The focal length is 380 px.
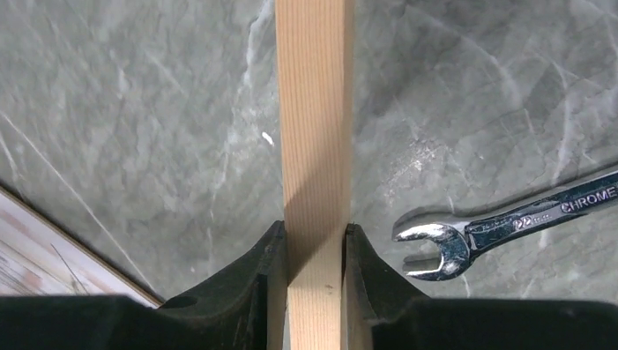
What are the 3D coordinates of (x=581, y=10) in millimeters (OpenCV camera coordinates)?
(103, -63, 138)

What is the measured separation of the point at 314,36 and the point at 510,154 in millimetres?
115

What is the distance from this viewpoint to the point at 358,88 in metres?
0.177

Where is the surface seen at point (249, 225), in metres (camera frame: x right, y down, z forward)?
(-0.037, 0.031, 0.240)

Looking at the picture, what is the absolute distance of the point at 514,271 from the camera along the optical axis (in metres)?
0.206

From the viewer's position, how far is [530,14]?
0.144 meters

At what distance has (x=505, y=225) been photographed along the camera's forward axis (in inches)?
7.37

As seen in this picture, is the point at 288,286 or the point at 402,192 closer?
the point at 288,286

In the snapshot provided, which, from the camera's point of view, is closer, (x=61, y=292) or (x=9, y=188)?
(x=9, y=188)

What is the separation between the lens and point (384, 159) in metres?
0.192

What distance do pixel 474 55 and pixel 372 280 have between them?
116mm

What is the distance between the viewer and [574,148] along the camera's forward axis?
164 mm

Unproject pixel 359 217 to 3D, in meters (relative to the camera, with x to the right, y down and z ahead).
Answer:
(0.029, 0.024, 0.214)

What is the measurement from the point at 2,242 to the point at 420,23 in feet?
1.144

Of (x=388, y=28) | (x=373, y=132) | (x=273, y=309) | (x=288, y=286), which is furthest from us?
(x=373, y=132)

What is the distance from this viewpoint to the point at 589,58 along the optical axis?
0.476 ft

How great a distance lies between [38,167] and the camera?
26.5cm

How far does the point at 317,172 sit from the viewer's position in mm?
124

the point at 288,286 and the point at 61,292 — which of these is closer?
the point at 288,286

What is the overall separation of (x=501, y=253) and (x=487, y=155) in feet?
0.202

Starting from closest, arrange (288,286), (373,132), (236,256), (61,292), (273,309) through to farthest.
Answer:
(273,309)
(288,286)
(373,132)
(236,256)
(61,292)

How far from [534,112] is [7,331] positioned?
0.183 metres

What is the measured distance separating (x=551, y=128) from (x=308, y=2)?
12.3 centimetres
